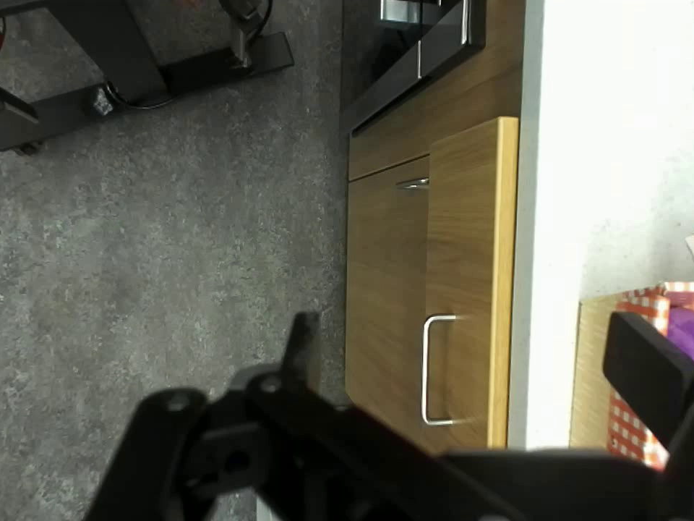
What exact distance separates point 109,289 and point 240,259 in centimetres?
28.7

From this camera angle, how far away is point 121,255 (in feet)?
3.847

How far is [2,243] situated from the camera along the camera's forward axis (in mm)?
1126

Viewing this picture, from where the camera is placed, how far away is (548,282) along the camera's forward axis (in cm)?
40.3

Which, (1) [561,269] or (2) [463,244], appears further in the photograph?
(2) [463,244]

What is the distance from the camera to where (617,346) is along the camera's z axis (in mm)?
152

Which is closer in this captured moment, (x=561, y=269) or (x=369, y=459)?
(x=369, y=459)

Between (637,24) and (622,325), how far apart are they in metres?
0.355

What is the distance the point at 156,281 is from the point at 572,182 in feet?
3.269

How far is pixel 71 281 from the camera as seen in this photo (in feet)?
3.797

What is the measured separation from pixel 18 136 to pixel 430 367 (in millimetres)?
946

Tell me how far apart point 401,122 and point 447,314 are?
0.352 meters

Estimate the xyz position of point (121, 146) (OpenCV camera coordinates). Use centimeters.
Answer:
(-48.2, -24.4, 114.9)

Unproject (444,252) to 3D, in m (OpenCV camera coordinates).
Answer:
(0.097, -0.008, 0.521)

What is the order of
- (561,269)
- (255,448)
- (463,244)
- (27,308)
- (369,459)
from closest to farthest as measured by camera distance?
(369,459), (255,448), (561,269), (463,244), (27,308)

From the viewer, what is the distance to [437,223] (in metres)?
0.543

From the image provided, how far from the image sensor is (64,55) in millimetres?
1114

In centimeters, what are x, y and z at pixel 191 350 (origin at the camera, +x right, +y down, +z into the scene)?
(-35.4, 20.6, 121.9)

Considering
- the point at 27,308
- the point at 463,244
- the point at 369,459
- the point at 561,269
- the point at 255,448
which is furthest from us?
the point at 27,308

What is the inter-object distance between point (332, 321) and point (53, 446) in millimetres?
666

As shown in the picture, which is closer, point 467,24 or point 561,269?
point 561,269

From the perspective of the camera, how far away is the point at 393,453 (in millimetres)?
87

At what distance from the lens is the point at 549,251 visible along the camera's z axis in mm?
401
